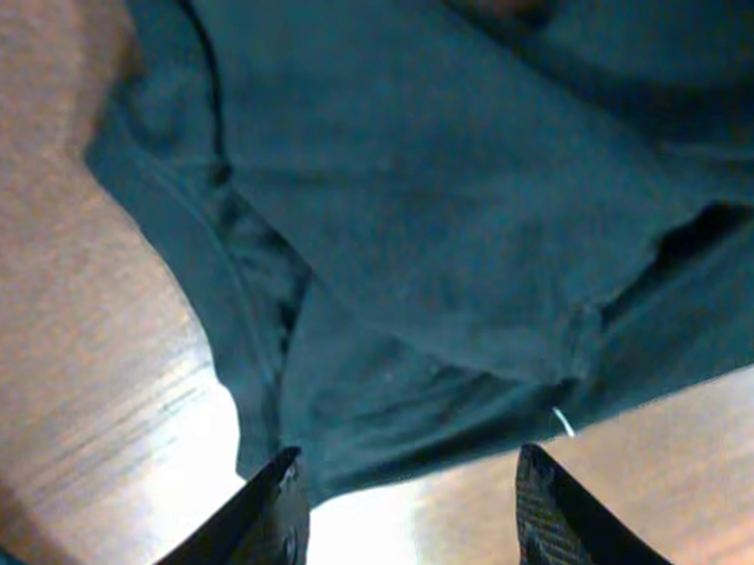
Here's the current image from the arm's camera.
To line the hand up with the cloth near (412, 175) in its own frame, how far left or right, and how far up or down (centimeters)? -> Left: 0.1 cm; up: 2.9 cm.
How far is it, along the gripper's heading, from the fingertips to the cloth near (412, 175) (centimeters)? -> 10.5 cm.
